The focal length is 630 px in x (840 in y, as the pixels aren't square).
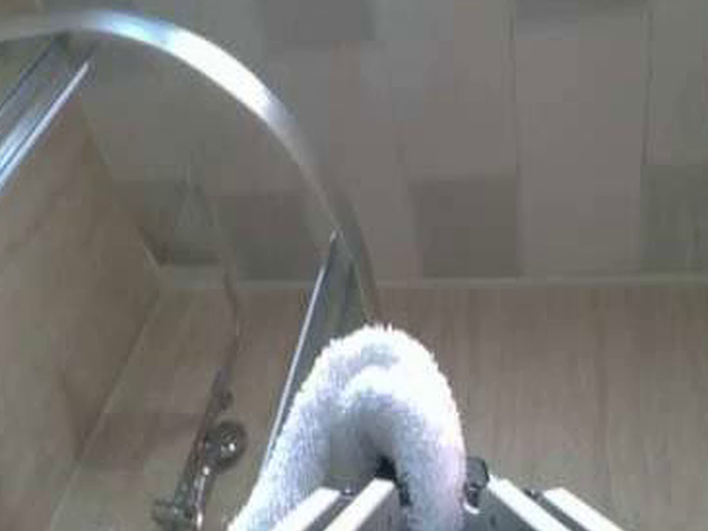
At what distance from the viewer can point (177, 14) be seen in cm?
155.7

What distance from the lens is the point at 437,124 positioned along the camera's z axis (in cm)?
156.4

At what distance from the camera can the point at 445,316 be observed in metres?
1.768

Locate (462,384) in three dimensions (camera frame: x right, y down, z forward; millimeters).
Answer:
(283, 231, 1611)

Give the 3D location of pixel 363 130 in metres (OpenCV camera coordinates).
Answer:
(0.028, -0.260, 1.624)

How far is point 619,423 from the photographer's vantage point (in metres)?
1.446

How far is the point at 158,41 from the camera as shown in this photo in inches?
45.93

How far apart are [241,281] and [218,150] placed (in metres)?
0.366

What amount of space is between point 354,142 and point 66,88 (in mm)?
721

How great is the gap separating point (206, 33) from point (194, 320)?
71.3 cm

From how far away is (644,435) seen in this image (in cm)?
141.4

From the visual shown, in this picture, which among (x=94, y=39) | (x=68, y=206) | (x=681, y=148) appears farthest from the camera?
(x=68, y=206)

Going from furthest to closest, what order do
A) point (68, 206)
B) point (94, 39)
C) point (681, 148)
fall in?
point (68, 206), point (681, 148), point (94, 39)

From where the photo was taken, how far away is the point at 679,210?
4.988 ft

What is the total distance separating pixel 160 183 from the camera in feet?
4.963

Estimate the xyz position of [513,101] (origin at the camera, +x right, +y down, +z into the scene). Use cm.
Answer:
(38.2, -29.4, 148.3)

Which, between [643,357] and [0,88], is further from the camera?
[643,357]

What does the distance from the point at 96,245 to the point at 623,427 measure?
145.8 centimetres

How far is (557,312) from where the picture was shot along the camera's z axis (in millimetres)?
1680

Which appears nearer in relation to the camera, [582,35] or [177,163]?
[582,35]

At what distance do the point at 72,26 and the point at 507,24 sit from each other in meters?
0.893

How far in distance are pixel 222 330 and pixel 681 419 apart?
1.281 m

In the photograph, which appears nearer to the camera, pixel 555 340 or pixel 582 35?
pixel 582 35
